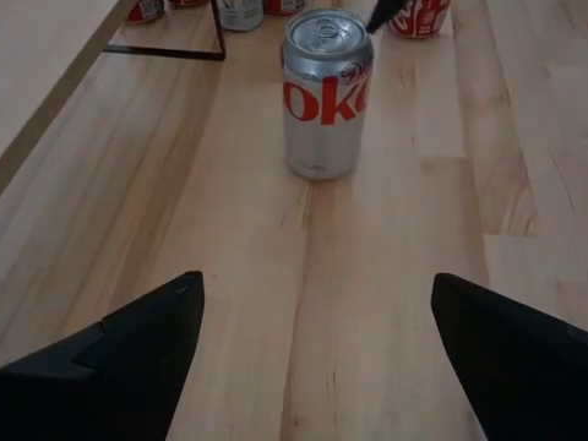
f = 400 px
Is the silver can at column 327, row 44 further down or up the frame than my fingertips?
up
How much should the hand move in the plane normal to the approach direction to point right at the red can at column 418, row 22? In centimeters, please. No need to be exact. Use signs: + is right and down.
13, -12
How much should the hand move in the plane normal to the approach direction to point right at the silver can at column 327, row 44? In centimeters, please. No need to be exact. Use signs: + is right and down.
2, -8
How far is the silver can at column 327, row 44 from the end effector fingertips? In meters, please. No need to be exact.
0.20
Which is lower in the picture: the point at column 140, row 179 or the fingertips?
the fingertips
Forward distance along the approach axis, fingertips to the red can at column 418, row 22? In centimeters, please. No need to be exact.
38
